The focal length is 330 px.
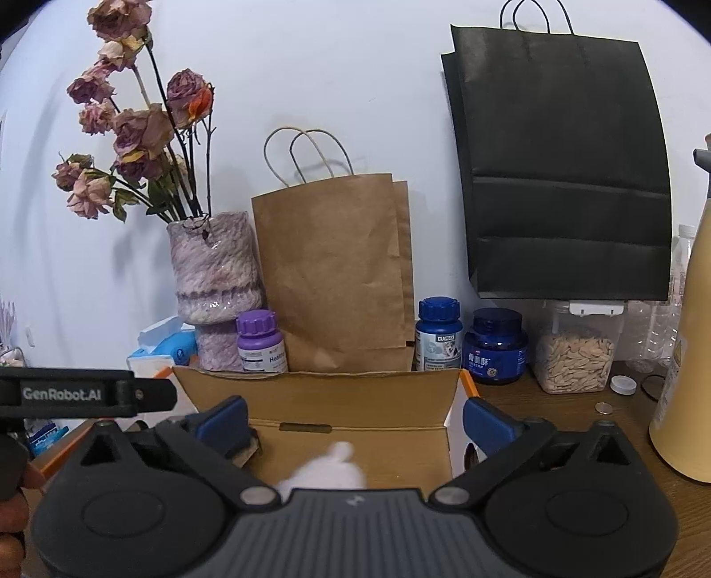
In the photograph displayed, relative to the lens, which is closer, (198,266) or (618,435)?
(618,435)

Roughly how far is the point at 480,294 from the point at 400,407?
141mm

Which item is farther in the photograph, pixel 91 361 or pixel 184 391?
pixel 91 361

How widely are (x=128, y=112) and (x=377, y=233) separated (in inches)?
13.57

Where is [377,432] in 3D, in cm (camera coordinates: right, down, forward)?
(2.2, 11.3, 32.2)

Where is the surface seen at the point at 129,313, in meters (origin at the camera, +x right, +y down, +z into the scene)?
(-0.524, -0.017, 0.633)

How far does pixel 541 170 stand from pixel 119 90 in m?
0.844

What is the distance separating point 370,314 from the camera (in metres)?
0.402

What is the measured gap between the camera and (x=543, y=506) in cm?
4.7

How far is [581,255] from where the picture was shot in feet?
0.929

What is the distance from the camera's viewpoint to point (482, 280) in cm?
32.1

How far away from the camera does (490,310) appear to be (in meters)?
0.418

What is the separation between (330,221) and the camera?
38.6 cm

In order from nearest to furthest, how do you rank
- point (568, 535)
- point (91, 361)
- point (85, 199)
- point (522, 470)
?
1. point (568, 535)
2. point (522, 470)
3. point (85, 199)
4. point (91, 361)

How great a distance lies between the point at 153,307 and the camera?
605 mm

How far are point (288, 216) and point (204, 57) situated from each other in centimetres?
38.7

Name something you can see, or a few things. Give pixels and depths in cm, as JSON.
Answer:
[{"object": "blurred white plush toy", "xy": [324, 471], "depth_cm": 27.3}]

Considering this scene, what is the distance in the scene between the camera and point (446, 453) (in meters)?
0.280
